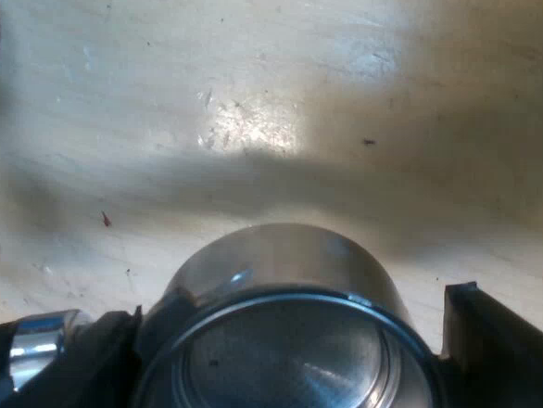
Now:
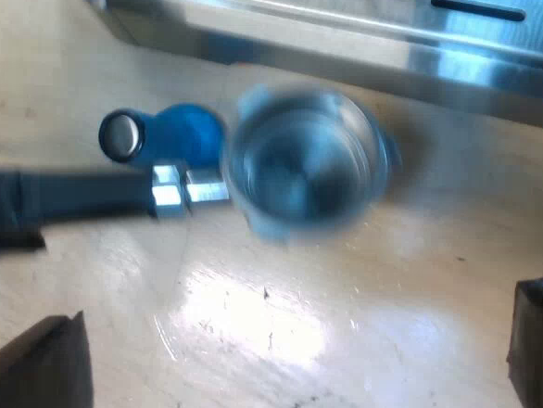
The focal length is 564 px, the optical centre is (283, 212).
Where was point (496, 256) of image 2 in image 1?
[420, 133]
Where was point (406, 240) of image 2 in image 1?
[284, 124]
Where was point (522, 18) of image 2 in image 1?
out of view
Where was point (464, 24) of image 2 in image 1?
out of view
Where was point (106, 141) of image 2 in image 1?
out of view
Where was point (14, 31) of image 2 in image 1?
out of view
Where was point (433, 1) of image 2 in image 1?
out of view
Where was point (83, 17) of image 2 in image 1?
out of view
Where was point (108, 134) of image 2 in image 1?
out of view
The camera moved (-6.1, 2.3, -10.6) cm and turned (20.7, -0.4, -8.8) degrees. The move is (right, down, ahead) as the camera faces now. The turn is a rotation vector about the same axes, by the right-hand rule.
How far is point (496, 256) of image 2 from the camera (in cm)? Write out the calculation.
Same point in image 1: (420, 133)
Lens distortion: small
Corrected for the turn = (420, 133) rotated by (-20.7, 0.4, 8.8) degrees = (422, 362)
Disparity in y = 362 - 256 = 106 px
Pixels from centre = 362 - 212 = 150 px
Depth = (focal length · move down - pixels from centre · move ahead) / disparity = (564 · 2.3 - 150 · (-10.6)) / 106 = (1297.2 - (-1590)) / 106 = 2887.2 / 106 = 27.2 cm
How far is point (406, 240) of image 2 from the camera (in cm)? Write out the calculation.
Same point in image 1: (284, 124)
Lens distortion: small
Corrected for the turn = (284, 124) rotated by (-20.7, 0.4, 8.8) degrees = (286, 331)
Disparity in x = 286 - 406 = -120 px
Pixels from centre = 286 - 283 = 3 px
Depth = (focal length · move right - pixels from centre · move ahead) / disparity = (564 · (-6.1) - 3 · (-10.6)) / (-120) = (-3440.4 - (-31.8)) / (-120) = -3408.6 / (-120) = 28.4 cm
